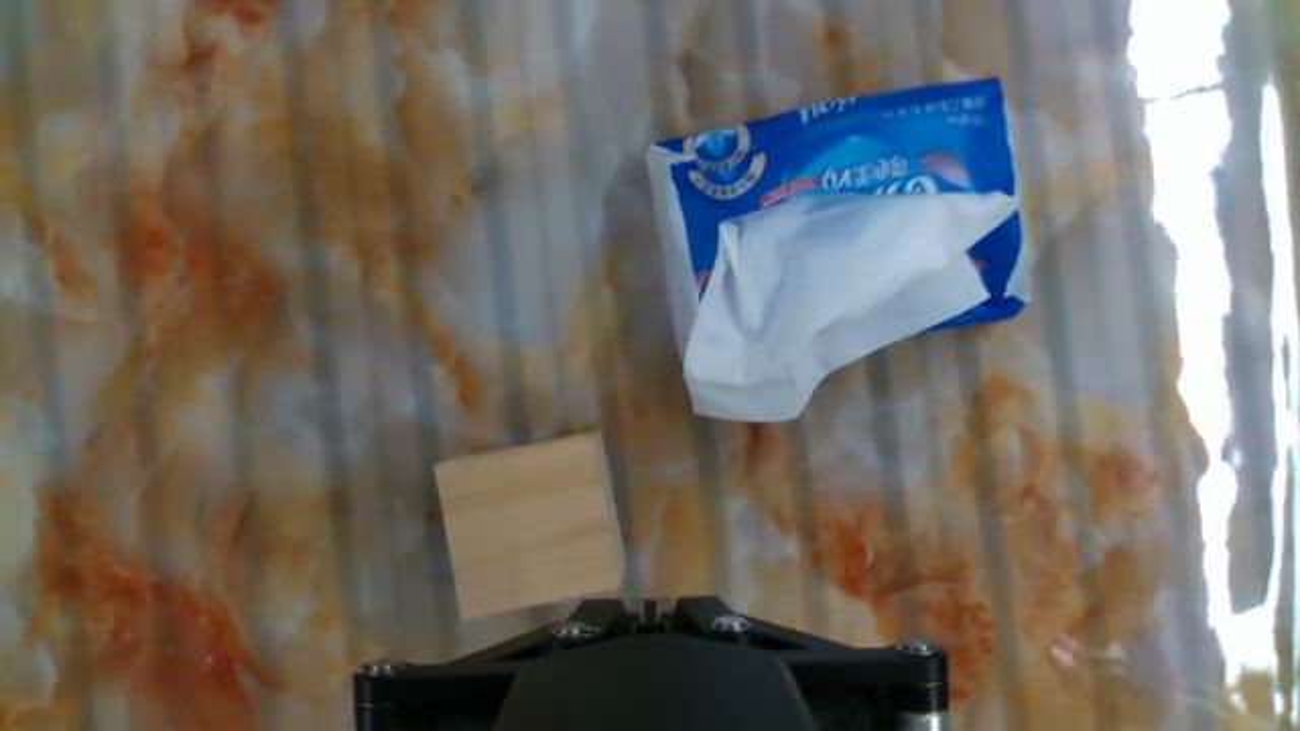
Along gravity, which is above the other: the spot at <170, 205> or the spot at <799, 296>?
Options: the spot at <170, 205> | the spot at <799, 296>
the spot at <799, 296>
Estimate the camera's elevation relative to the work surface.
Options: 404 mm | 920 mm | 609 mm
404 mm
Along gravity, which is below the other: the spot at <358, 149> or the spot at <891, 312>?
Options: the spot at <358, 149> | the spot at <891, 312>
the spot at <358, 149>
